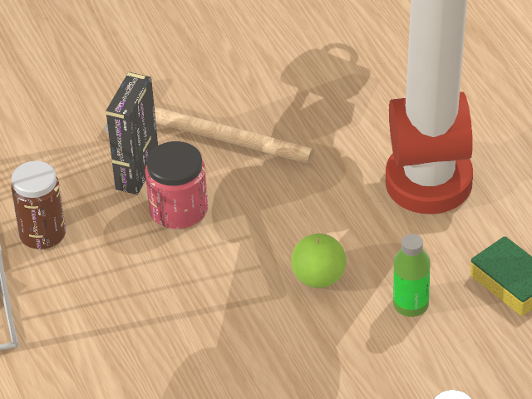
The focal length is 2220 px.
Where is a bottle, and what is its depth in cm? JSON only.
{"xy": [411, 277], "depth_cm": 310.5}
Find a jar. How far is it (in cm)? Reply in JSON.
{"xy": [37, 204], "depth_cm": 320.6}
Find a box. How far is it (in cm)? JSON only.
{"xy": [131, 131], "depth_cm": 325.9}
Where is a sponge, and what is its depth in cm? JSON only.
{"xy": [505, 273], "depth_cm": 316.7}
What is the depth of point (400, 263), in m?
3.103
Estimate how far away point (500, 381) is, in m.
3.077
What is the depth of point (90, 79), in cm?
353.4
